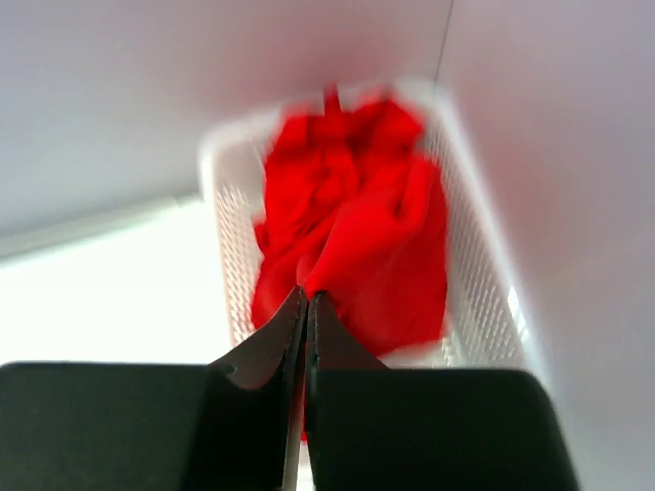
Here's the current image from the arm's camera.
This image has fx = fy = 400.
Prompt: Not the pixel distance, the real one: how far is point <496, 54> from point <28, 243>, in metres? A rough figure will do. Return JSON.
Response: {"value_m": 0.61}

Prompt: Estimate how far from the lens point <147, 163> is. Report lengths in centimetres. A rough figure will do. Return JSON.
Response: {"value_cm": 45}

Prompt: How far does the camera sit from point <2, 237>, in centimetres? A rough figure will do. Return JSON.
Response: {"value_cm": 52}

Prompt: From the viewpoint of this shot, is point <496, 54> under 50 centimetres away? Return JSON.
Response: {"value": true}

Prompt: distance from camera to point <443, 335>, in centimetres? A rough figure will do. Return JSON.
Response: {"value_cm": 44}

